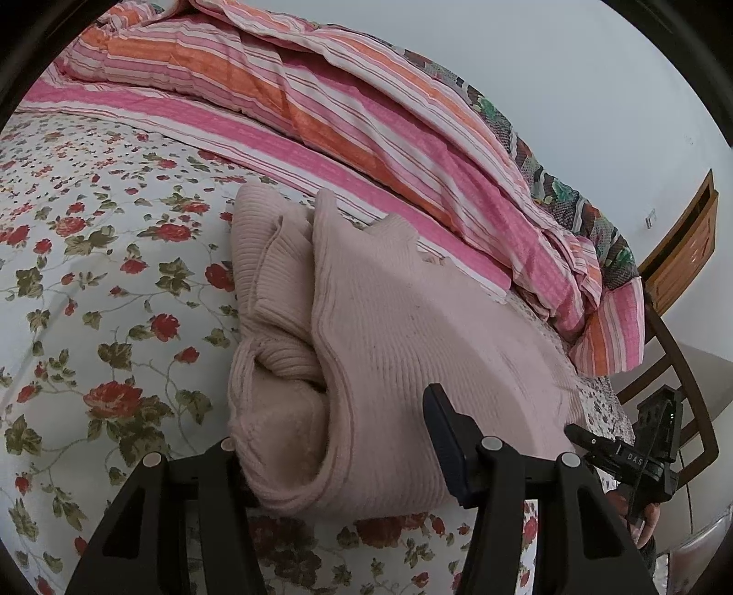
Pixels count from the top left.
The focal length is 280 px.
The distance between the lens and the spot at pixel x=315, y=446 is 0.089 meters.
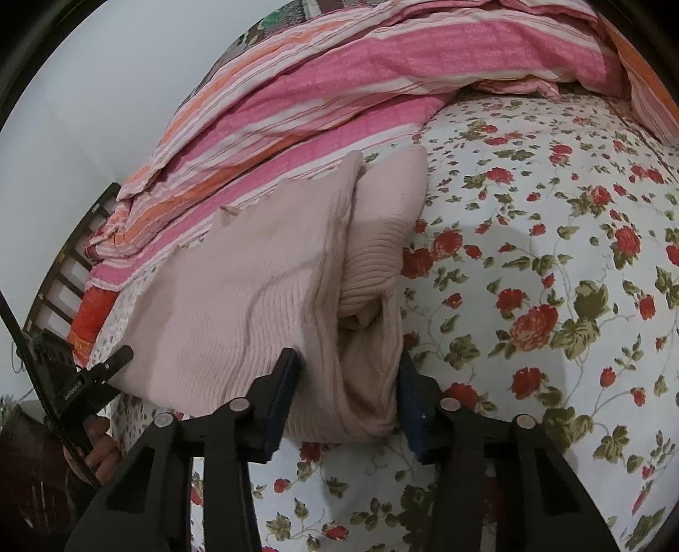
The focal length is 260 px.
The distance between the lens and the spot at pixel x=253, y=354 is 0.126 meters.
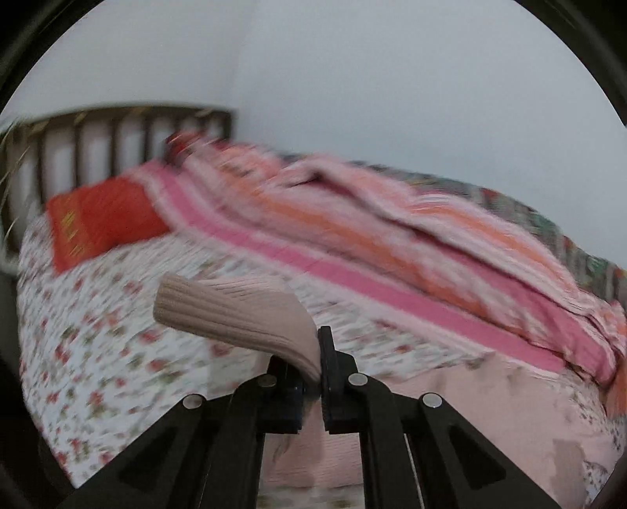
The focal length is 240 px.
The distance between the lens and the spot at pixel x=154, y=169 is 0.520 meters.
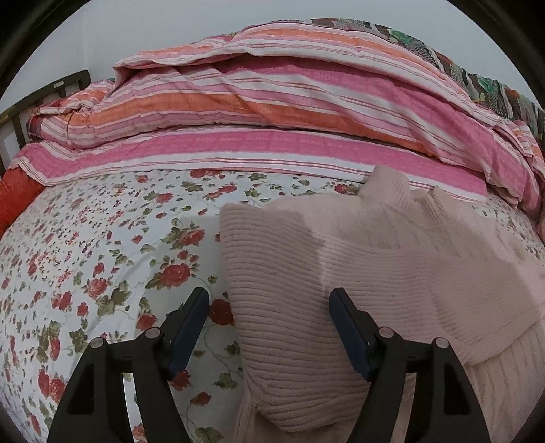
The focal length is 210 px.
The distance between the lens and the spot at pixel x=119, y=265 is 0.138 meters.
